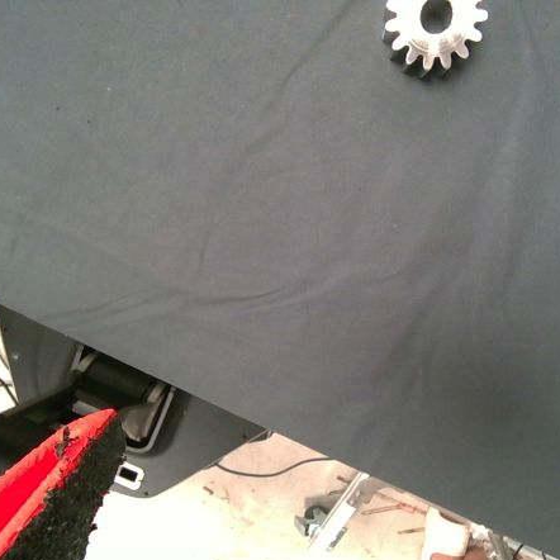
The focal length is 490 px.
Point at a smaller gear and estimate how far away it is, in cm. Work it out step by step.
Location: (413, 43)
Edge pixels: (384, 38), (480, 38)
Size in the image = 480 - 384 = 96 px
True size ≈ 5.3 cm
Distance from the camera = focal length · true size / size in the image = 490 · 5.3 / 96 = 27.1 cm
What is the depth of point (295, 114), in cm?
29.0
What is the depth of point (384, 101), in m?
0.29
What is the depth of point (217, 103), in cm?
28.9
